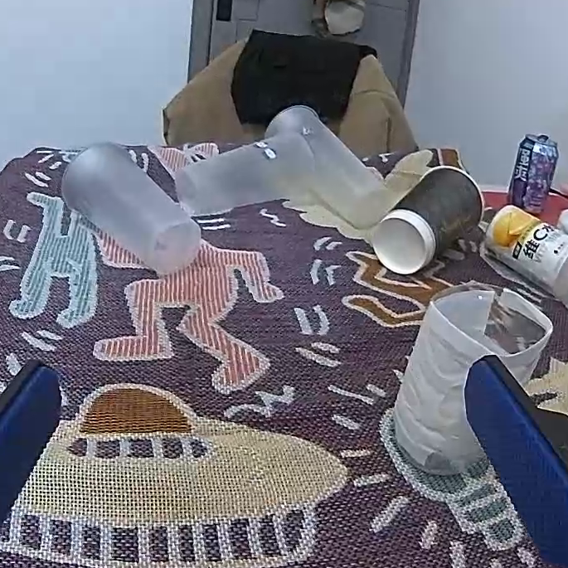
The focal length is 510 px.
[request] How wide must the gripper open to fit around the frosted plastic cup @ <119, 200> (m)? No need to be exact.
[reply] 0.07 metres
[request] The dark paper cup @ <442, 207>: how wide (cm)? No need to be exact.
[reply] 7 centimetres
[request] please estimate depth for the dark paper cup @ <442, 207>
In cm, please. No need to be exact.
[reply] 50 centimetres
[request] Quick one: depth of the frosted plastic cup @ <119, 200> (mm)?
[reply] 466 millimetres
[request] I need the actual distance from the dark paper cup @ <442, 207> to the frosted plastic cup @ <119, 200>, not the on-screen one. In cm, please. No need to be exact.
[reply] 32 centimetres
